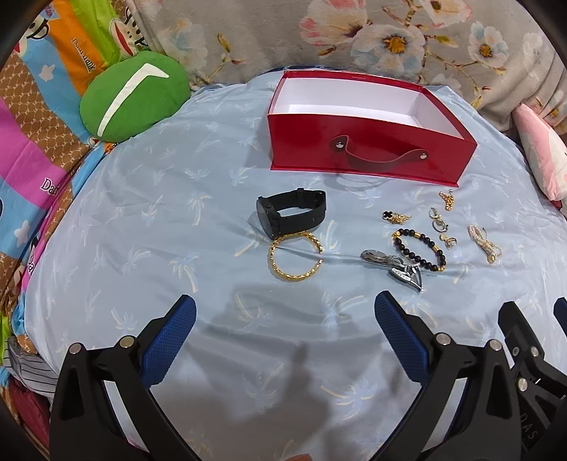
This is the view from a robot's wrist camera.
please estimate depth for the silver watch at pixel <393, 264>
8.6 in.
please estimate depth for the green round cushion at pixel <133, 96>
16.8 in.
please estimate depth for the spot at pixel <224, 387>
6.4 in.
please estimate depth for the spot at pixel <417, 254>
8.9 in.
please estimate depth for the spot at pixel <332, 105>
17.4 in.
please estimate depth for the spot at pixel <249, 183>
12.3 in.
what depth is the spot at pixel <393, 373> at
6.1 in.
